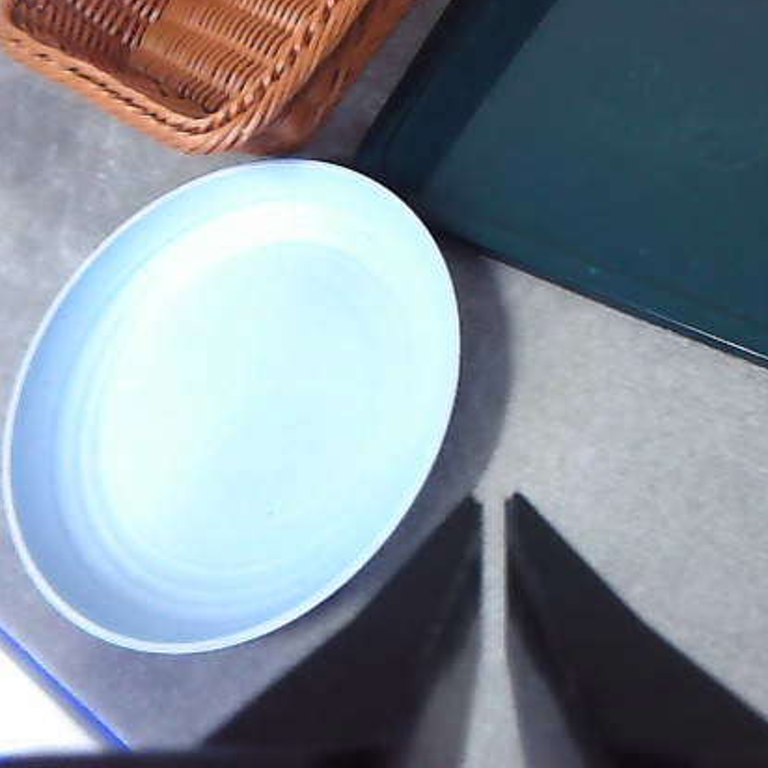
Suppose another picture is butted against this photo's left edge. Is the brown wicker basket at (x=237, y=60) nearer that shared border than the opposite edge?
yes

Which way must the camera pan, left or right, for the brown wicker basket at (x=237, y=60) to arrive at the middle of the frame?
left

